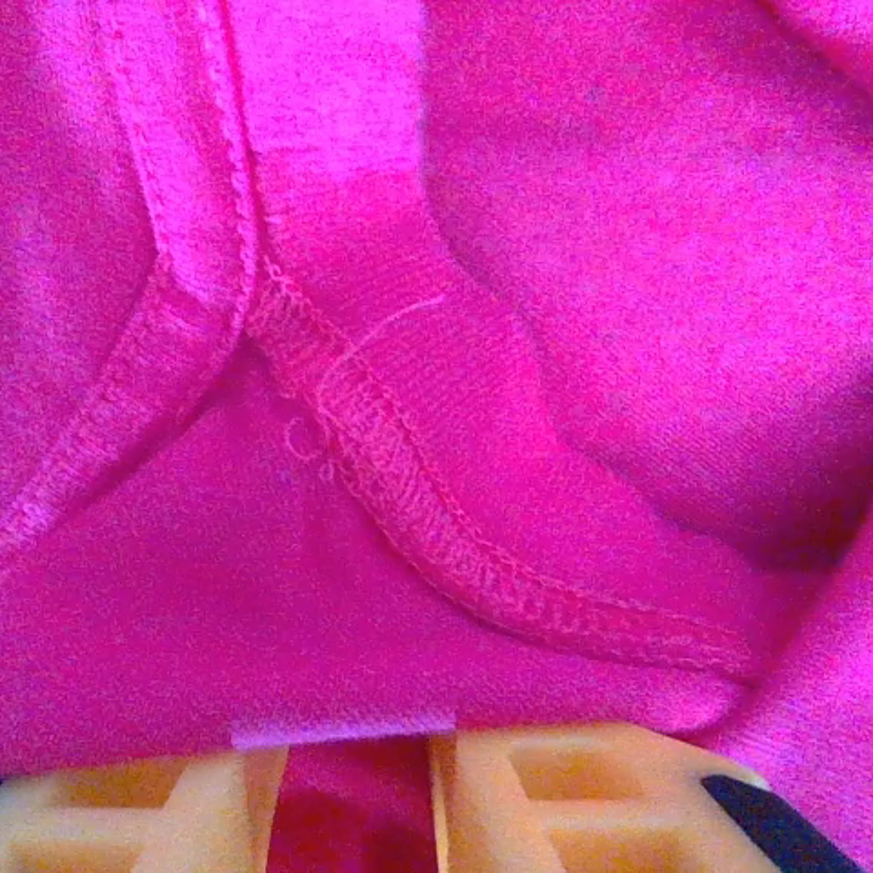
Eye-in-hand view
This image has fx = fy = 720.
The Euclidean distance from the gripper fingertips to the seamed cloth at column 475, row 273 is 58 millimetres.
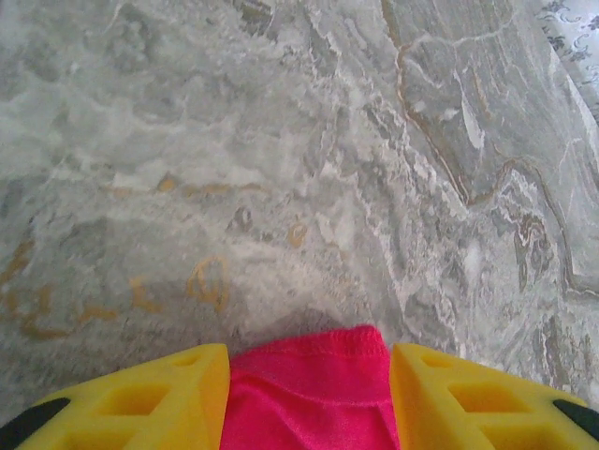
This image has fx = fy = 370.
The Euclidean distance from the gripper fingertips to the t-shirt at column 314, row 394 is 31 millimetres.
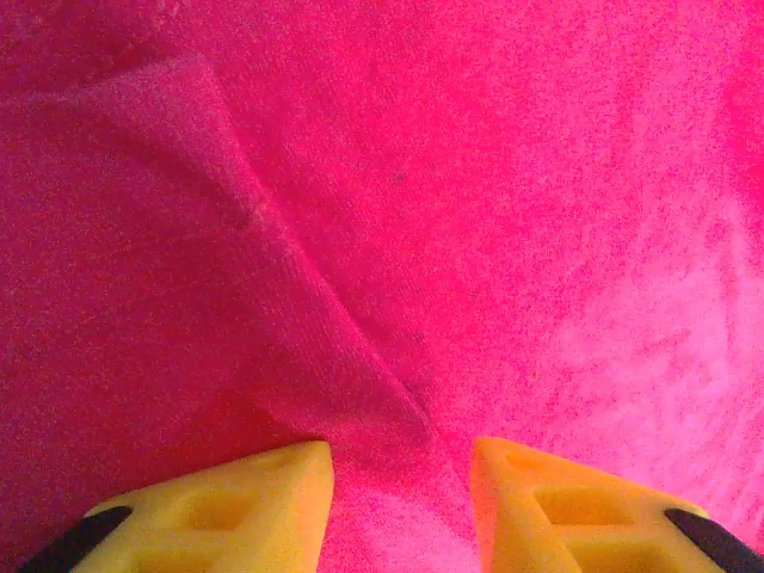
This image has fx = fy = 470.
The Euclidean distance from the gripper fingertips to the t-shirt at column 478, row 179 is 59 millimetres.
